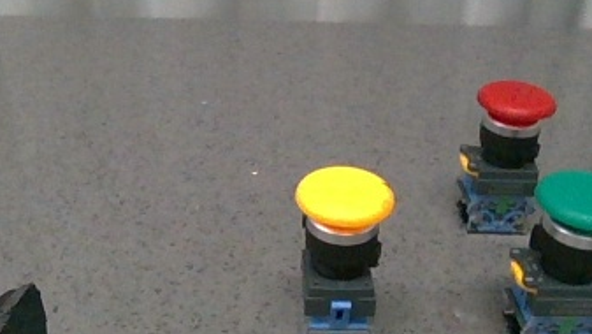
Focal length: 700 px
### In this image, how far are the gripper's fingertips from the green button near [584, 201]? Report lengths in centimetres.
20.3 centimetres, roughly.

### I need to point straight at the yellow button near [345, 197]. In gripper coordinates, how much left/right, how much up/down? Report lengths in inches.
Go 1.1 inches to the right and 3.2 inches down.

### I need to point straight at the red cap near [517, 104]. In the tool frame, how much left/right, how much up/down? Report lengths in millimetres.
The sideways and vertical offset from the gripper's axis to the red cap near [517, 104] is 122 millimetres to the right and 83 millimetres down.

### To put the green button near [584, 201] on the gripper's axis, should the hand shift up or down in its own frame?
To aim directly at the green button near [584, 201], the end effector must shift, in its own frame, down.

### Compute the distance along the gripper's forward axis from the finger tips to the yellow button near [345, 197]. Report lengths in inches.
Looks like 5.8 inches.

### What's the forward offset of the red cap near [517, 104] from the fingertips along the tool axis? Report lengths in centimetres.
Approx. 23.0 centimetres.

